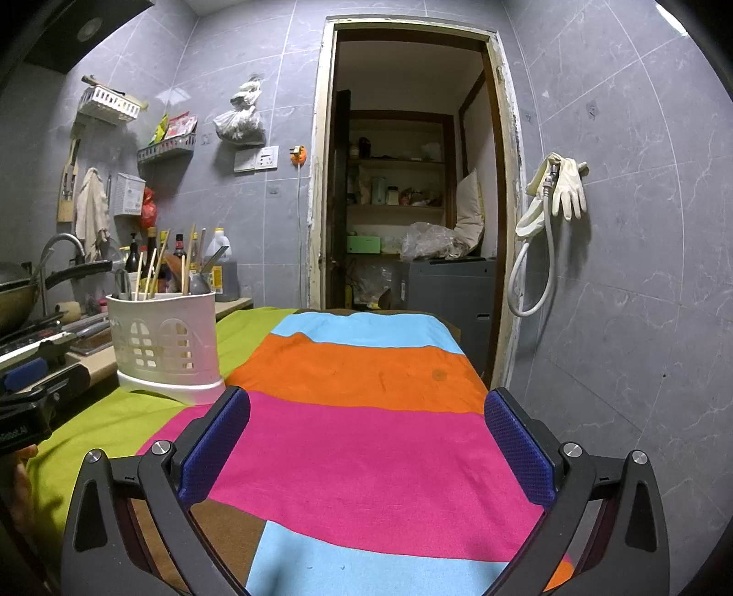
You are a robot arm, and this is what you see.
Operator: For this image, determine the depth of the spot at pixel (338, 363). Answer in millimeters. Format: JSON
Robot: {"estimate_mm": 421}
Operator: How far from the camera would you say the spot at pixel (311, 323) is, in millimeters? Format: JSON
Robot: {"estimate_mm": 565}
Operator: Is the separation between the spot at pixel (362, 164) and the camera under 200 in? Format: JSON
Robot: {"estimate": true}
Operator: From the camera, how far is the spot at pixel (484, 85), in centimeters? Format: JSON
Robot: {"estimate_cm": 120.3}
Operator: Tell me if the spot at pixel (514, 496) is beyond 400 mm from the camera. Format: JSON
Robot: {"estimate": false}
